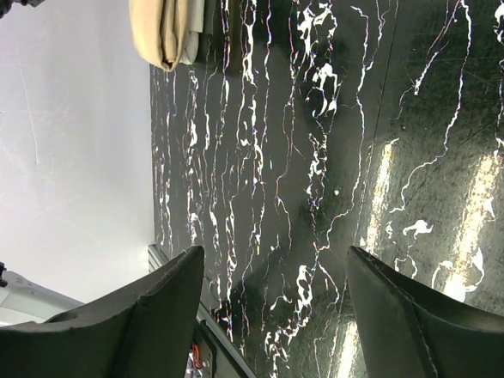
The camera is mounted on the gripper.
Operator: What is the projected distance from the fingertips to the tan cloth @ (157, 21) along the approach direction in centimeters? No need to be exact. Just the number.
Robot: 40
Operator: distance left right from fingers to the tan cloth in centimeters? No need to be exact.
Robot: 16 to the left
